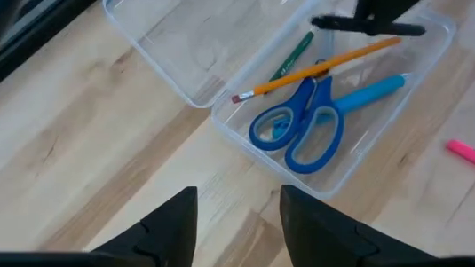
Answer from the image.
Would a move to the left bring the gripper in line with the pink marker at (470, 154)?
no

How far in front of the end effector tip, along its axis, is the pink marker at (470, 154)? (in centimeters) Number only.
13.2

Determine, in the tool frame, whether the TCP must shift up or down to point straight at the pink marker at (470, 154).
down

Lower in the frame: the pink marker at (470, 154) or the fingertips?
the fingertips

